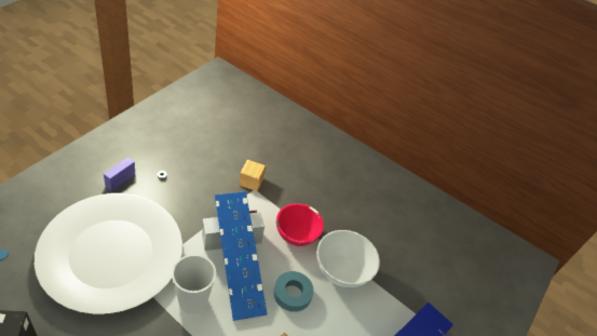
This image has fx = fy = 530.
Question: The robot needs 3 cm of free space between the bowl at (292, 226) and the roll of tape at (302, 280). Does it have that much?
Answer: yes

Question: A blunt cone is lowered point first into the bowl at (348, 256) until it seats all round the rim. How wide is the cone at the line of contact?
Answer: 11 cm

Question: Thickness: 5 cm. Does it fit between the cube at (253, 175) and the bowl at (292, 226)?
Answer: yes

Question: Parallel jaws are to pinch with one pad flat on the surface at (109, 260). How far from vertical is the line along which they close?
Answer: 0°

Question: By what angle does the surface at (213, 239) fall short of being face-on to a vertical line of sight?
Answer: 90°

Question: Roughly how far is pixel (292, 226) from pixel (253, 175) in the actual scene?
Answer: 13 cm

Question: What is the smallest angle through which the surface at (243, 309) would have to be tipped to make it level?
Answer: 20°

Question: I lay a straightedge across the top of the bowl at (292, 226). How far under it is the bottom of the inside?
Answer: 4 cm

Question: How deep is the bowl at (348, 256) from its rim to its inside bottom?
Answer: 5 cm

